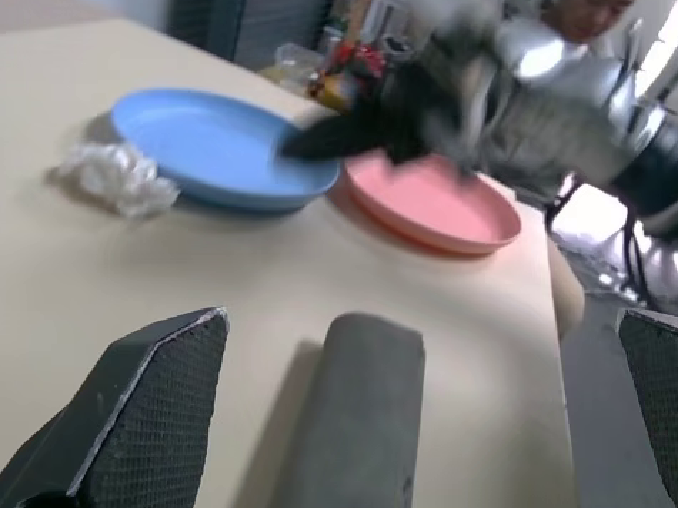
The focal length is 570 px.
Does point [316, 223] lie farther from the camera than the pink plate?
no
